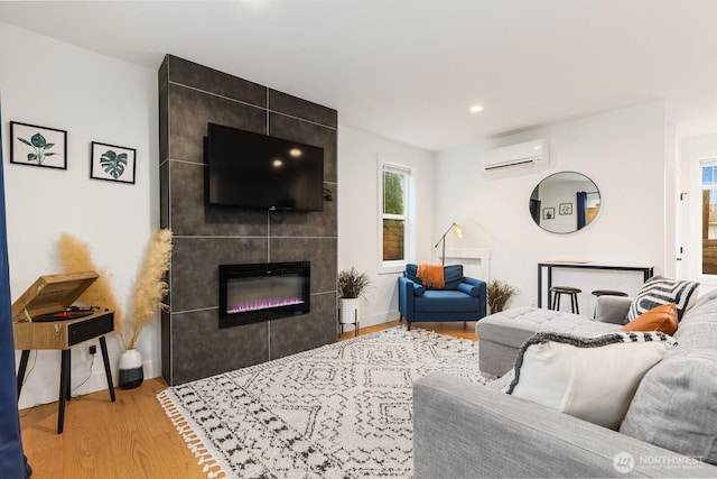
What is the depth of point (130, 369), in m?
2.639
